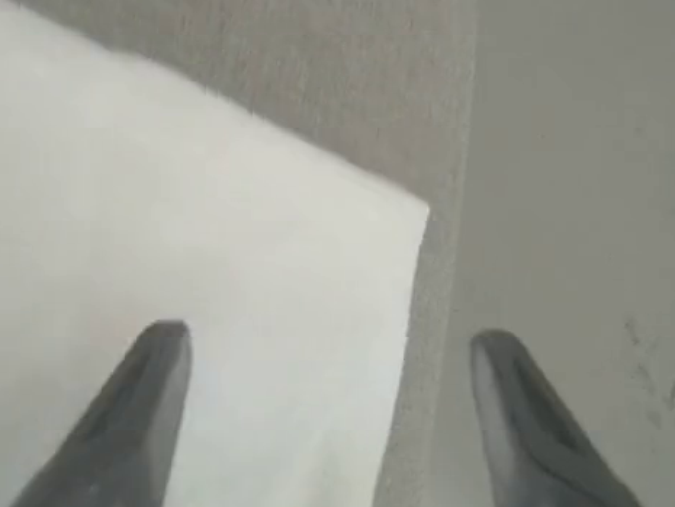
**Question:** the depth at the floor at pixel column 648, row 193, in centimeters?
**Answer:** 103.2

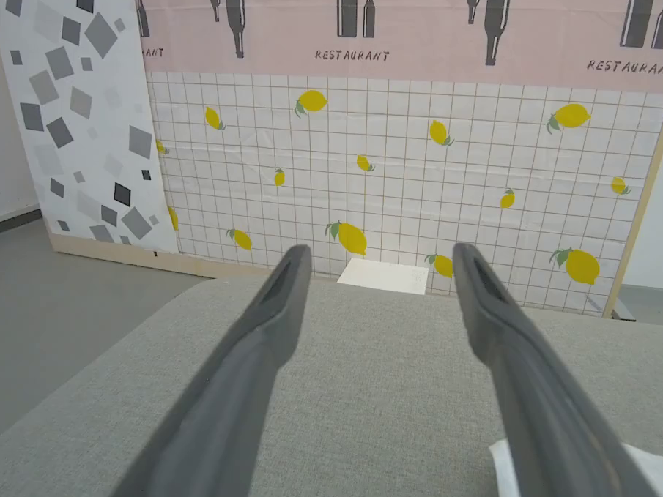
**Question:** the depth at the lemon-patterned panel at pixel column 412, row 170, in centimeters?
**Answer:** 89.1

